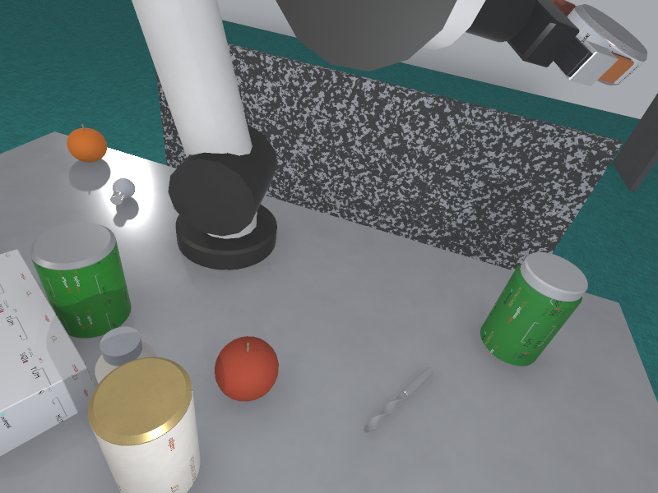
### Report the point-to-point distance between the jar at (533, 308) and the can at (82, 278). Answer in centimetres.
46.6 centimetres.

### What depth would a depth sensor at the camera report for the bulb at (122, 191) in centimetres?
62.4 centimetres.

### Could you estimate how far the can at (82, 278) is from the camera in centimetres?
38.7 centimetres.

